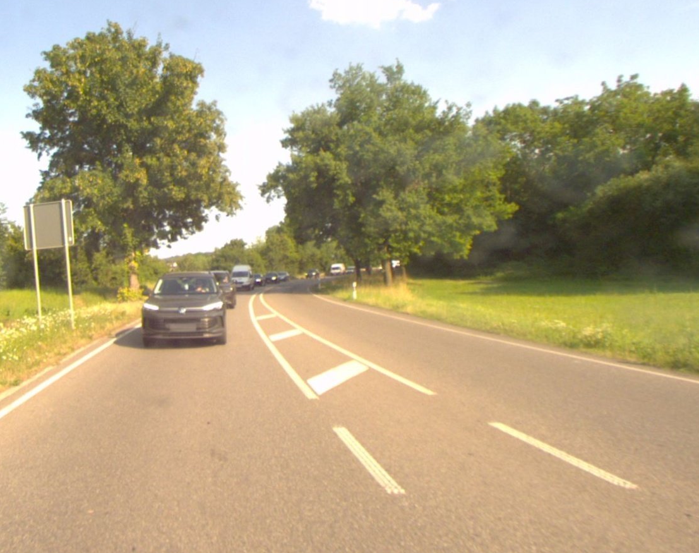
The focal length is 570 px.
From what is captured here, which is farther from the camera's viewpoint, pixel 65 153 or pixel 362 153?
pixel 362 153

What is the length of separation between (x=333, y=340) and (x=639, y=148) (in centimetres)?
5517

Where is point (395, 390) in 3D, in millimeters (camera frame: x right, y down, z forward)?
(505, 1578, 8389)

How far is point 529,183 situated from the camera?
76883 mm

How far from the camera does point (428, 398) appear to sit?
26.1ft

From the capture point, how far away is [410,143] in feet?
118

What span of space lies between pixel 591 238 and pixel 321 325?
137 ft

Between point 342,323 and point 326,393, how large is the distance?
11.0 metres

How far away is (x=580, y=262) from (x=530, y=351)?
158 ft

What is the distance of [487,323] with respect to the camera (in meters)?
17.4

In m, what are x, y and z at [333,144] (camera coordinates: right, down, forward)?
(-1.68, -9.54, 43.01)

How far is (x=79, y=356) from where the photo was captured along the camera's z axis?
1117cm

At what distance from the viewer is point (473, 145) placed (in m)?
40.6

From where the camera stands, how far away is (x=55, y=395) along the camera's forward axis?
7.39 metres

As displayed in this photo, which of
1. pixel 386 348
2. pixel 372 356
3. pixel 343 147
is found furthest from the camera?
pixel 343 147

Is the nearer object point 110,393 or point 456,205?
point 110,393

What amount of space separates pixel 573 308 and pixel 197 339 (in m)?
21.5

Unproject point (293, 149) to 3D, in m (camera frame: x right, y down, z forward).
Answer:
(-4.77, -9.66, 44.35)

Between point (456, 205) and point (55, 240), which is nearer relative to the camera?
point (55, 240)

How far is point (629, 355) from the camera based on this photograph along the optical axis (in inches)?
476

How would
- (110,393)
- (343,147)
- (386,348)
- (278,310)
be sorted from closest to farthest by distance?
(110,393)
(386,348)
(278,310)
(343,147)

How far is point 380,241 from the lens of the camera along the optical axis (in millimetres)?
38269

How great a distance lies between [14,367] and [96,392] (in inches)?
102
